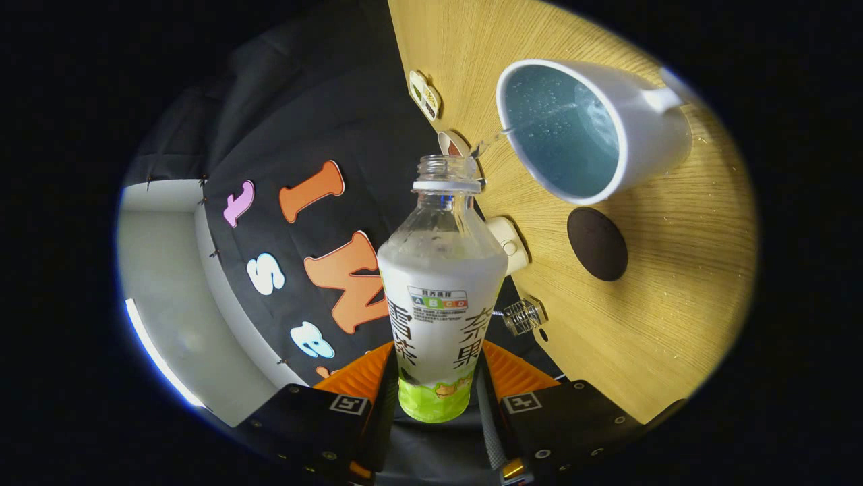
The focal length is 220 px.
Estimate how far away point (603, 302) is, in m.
0.26
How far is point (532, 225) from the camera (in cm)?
37.2
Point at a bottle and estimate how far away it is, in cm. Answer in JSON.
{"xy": [441, 257], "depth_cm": 7.9}
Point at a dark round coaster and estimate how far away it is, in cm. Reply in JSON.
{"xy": [597, 241], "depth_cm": 21.5}
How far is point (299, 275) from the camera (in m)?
0.70
